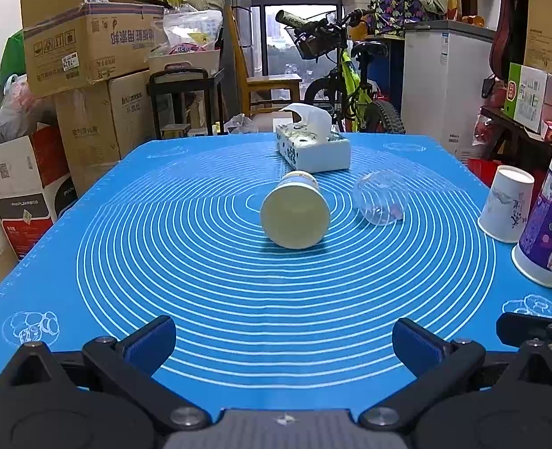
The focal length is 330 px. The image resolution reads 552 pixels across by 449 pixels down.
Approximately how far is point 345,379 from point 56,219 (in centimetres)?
111.3

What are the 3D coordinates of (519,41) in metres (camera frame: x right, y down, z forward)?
(0.924, -0.726, 0.870)

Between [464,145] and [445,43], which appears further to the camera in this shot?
[464,145]

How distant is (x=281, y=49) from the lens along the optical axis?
9.391ft

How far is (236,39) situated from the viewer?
5.707 ft

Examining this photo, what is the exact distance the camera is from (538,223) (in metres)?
0.259

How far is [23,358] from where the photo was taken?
0.069 meters

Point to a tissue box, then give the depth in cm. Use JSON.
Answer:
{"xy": [314, 150], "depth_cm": 49.2}

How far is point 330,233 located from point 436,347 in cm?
27.1

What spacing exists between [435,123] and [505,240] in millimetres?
1300

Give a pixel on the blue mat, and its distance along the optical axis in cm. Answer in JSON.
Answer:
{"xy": [108, 270], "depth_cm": 32.3}

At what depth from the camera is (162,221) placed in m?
0.406

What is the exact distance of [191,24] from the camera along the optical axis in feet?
2.815

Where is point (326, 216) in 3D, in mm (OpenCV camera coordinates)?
(49, -8, 323)

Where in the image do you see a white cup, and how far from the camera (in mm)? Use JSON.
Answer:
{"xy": [507, 203], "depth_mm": 316}

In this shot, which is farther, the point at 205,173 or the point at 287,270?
the point at 205,173

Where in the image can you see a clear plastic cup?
(378, 199)

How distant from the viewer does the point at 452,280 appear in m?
0.284

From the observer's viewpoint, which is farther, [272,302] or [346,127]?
[346,127]

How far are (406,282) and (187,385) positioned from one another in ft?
0.686

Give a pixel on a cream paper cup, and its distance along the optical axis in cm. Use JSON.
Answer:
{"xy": [295, 210], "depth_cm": 32.3}

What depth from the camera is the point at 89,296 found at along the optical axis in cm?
28.5
